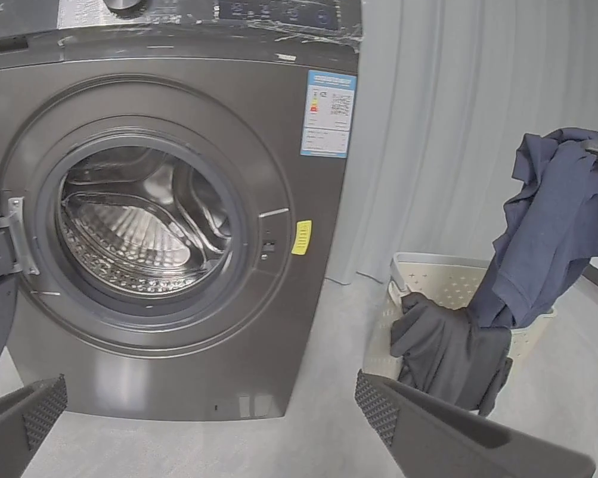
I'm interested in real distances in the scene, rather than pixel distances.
est. distance the point at (73, 313) to the point at (307, 107): 49 cm
depth to the point at (73, 313): 42 cm
sensor-to-point at (133, 78) distance: 30 cm
